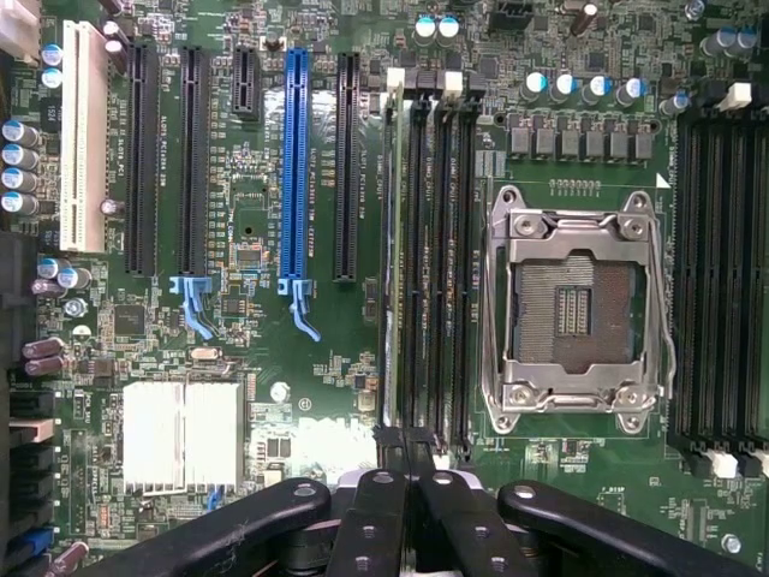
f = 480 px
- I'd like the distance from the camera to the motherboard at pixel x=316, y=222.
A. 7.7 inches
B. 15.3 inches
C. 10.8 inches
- A
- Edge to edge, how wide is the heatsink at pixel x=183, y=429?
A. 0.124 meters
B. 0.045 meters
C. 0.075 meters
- B
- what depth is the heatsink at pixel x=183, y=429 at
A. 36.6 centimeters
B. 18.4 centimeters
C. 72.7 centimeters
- B
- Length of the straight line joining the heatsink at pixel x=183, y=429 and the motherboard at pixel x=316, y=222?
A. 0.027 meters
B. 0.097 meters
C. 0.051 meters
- B
